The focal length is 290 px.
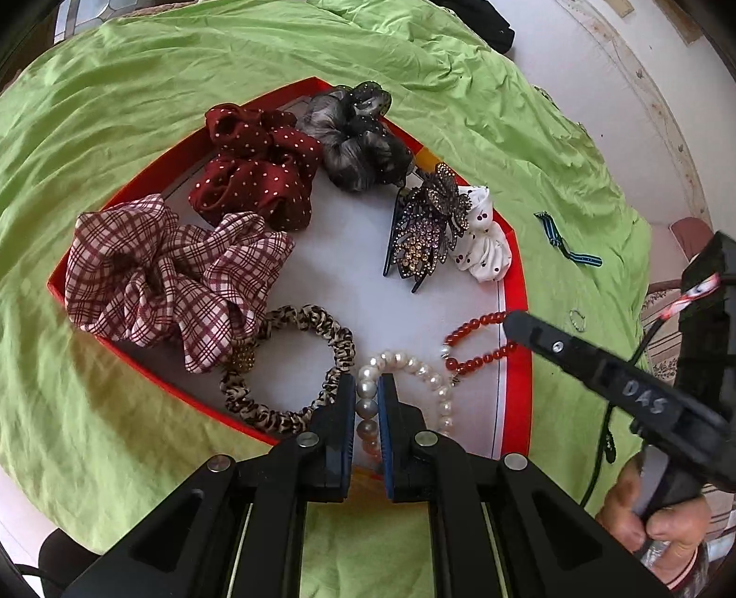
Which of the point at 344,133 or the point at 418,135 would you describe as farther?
the point at 418,135

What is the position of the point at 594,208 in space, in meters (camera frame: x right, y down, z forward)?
(0.521, -0.215, 0.491)

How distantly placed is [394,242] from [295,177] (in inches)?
2.76

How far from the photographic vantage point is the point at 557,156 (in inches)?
17.60

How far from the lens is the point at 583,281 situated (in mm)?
463

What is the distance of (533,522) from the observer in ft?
0.12

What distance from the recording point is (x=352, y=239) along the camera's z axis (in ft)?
0.57

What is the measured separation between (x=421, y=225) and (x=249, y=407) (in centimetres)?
13.7

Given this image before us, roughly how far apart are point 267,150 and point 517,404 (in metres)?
0.23

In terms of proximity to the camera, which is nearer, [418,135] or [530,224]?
[418,135]

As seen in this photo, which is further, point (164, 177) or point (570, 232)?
point (570, 232)

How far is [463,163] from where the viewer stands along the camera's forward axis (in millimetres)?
350

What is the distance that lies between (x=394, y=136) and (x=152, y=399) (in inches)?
8.40

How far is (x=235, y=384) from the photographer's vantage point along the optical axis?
0.10 metres

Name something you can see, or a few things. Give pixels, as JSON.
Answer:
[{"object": "pearl bracelet", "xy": [417, 370]}, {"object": "green sheet", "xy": [135, 88]}]

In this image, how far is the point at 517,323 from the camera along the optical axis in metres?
0.15

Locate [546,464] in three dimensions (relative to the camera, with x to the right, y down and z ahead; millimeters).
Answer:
(163, 149, 194)

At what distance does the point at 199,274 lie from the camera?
0.10 m
